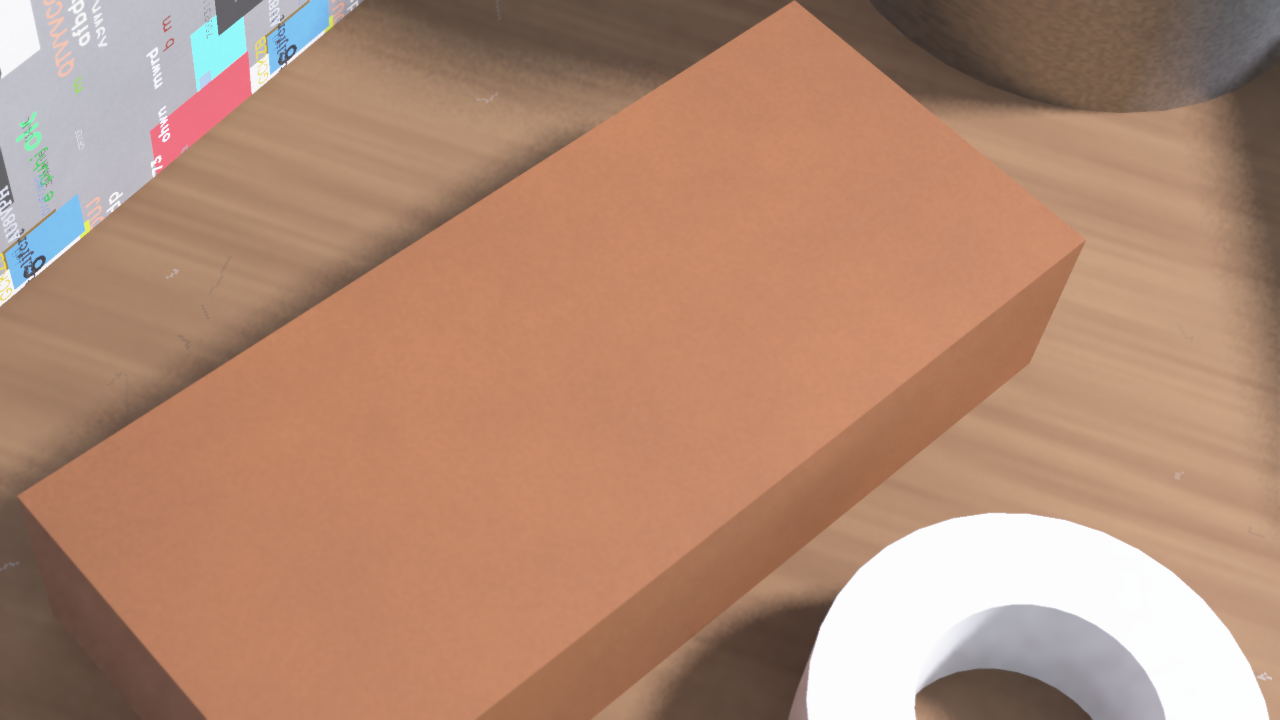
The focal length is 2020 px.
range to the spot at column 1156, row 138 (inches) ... 13.1
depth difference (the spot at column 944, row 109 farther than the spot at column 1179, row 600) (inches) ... 2.8
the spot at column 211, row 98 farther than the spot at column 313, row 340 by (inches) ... 2.0
